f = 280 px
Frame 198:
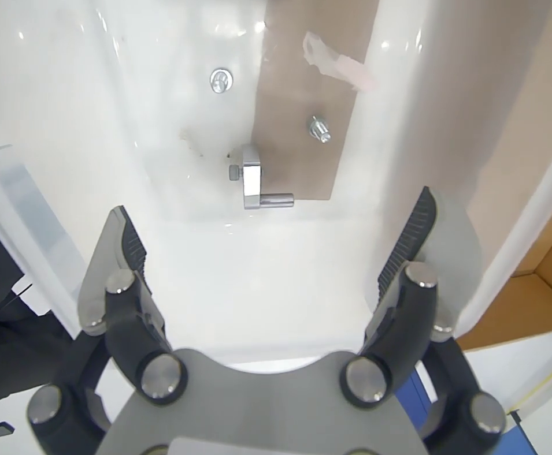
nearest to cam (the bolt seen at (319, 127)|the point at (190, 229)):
The bolt seen at (319, 127).
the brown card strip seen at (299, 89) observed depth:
0.156 meters.
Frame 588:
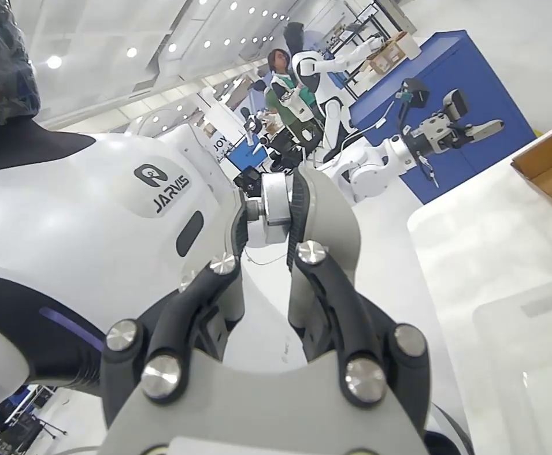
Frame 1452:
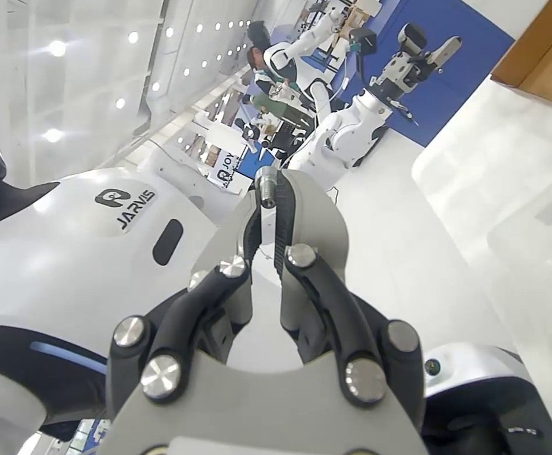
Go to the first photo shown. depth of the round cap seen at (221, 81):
0.146 meters.
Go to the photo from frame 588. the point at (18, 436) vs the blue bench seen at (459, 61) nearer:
The blue bench seen at (459, 61).
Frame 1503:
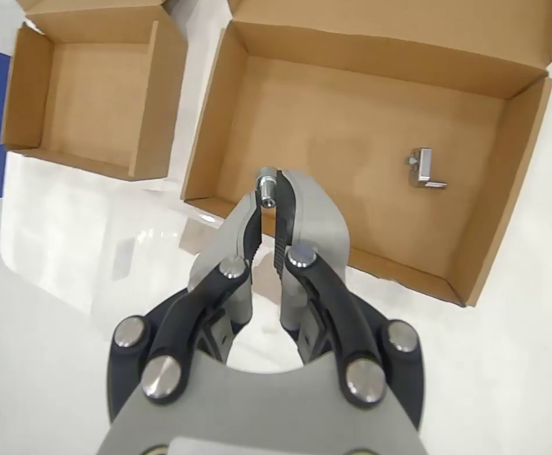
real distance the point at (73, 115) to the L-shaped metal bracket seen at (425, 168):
0.561 meters.
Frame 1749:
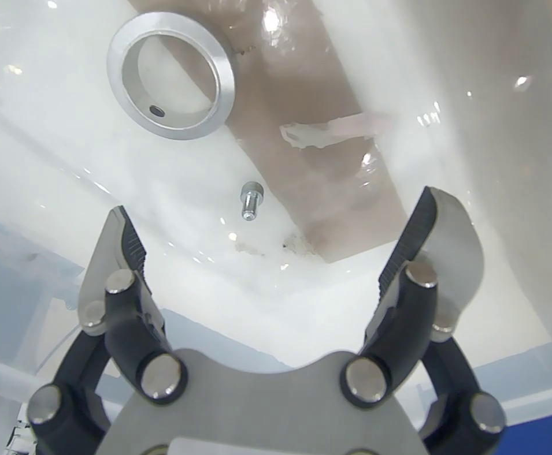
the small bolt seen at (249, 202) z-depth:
0.152 meters.
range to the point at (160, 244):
0.187 meters.
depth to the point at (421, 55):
0.109 meters.
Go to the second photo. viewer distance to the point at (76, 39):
3.222 meters.
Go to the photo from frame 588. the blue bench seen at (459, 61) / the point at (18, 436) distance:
6.163 meters.
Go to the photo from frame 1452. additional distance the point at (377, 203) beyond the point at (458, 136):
1.484 meters.
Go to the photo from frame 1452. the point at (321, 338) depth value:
0.079 meters.
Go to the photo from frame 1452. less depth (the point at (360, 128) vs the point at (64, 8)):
The point at (360, 128).
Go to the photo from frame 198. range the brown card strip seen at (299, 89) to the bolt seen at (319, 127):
0.026 meters.
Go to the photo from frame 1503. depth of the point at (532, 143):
0.227 meters.
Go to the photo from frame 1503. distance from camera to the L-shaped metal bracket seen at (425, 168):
0.289 meters.
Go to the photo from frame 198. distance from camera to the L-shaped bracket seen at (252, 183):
0.165 meters.
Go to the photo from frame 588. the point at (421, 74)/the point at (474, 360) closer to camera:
The point at (474, 360).
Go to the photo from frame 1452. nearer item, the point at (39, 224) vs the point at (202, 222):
The point at (39, 224).
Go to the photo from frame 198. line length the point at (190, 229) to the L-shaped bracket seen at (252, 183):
0.079 meters.
